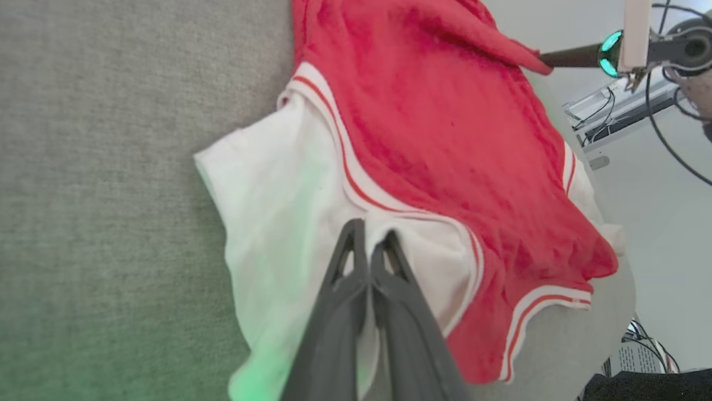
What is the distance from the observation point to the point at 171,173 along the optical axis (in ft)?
0.377

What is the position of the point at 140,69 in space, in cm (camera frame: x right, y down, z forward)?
(-7.4, -4.5, 11.8)

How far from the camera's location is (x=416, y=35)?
22.5cm

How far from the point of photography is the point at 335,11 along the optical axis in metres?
0.178

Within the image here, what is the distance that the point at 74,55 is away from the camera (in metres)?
0.107

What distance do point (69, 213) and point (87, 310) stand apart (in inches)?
1.05

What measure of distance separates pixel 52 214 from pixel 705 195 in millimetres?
1452

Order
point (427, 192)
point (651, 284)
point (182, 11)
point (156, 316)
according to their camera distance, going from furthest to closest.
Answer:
point (651, 284) > point (427, 192) > point (182, 11) > point (156, 316)

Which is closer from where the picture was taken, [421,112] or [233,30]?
[233,30]

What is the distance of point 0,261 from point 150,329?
0.040 metres

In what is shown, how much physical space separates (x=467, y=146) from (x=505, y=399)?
0.152m

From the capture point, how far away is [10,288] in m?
0.086

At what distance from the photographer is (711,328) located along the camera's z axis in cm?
95.2

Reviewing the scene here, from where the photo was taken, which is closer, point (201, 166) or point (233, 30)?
point (201, 166)

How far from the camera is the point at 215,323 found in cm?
11.2

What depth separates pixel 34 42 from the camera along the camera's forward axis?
0.334ft

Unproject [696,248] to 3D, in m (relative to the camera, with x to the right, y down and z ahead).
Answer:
(1.029, 0.149, 0.997)

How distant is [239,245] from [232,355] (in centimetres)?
3.4

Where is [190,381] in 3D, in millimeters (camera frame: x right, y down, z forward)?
(-47, 51, 102)

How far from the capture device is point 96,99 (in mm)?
108

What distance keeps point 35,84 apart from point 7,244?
0.047 metres

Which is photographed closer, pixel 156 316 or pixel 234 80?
pixel 156 316

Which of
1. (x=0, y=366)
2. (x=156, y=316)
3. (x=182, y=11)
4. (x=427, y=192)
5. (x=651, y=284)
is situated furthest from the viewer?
(x=651, y=284)
